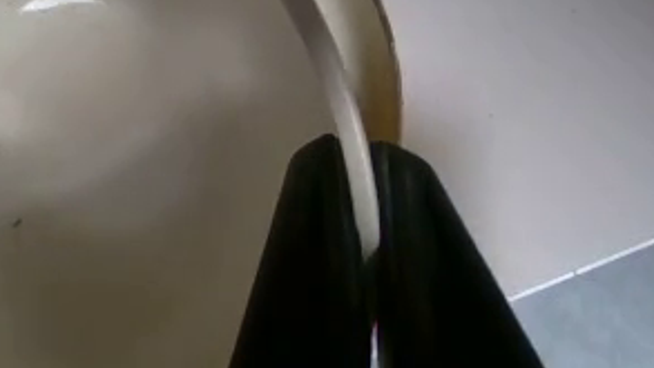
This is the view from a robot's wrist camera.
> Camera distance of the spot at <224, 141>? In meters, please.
0.172 meters.
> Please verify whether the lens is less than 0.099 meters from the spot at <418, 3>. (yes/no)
No.
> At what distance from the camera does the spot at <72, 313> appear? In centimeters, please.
18.6 centimeters.
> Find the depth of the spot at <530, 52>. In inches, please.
8.2 inches.
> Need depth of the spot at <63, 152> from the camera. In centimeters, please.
18.6 centimeters.
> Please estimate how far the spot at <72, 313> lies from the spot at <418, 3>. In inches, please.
5.1 inches.
